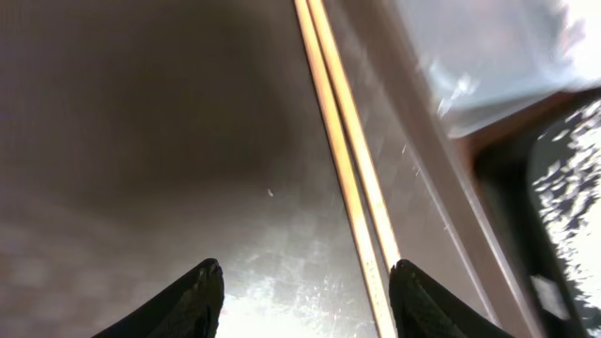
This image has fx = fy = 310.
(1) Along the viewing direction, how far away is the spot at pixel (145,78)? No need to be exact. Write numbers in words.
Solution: Fourteen centimetres.
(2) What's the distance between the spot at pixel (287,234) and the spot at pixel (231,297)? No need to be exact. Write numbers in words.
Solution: Four centimetres.
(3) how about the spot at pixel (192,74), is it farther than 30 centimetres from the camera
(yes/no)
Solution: No.
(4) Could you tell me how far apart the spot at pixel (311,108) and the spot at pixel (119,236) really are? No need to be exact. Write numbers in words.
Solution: Eleven centimetres.
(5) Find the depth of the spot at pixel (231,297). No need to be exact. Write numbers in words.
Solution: Fourteen centimetres.
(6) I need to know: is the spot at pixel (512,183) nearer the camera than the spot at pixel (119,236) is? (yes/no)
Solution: No.
